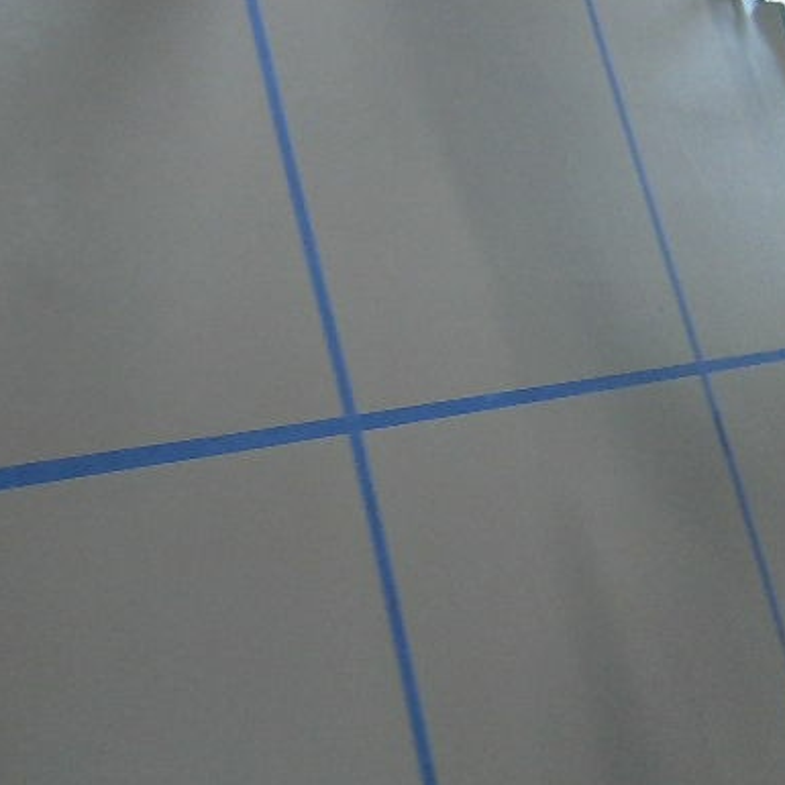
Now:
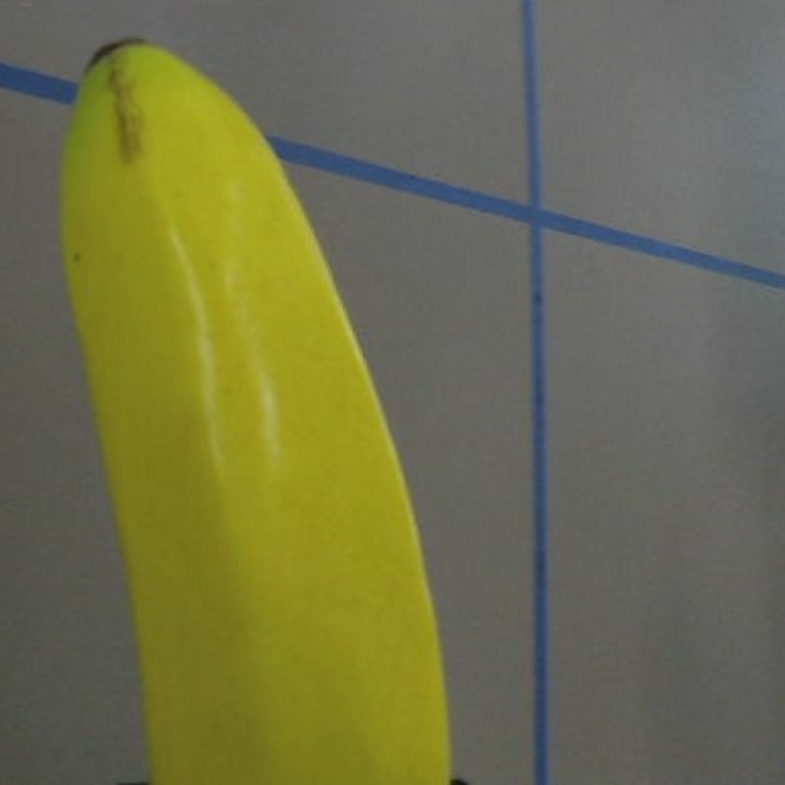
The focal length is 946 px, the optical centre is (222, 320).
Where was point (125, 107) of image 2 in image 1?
out of view
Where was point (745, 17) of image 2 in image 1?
[517, 144]
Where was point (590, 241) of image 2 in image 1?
[415, 424]
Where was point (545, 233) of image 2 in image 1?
[366, 436]
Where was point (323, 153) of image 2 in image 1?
[120, 452]
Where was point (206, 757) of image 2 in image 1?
out of view
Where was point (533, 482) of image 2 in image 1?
[414, 688]
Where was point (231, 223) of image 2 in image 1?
out of view
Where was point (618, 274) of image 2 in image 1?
[452, 444]
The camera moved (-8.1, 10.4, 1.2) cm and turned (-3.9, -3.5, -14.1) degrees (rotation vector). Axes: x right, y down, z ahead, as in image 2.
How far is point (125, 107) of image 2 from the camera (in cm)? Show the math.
Match in image 1: out of view, so can't triangulate
Estimated depth ≈ 14.7 cm
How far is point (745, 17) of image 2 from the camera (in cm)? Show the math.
Match in image 1: (517, 144)
Lens distortion: small
Corrected for the turn = (517, 144) rotated by (3.9, 3.5, 14.1) degrees = (629, 160)
Disparity in y = 160 − 17 = 143 px
Pixels from centre = 160 − 320 = -160 px
Depth = (focal length × move down − pixels from centre × move ahead) / disparity = (946 × 10.4 − (-160) × 1.2) / 143 = (9838.4 − (-192)) / 143 = 10030.4 / 143 = 70.1 cm
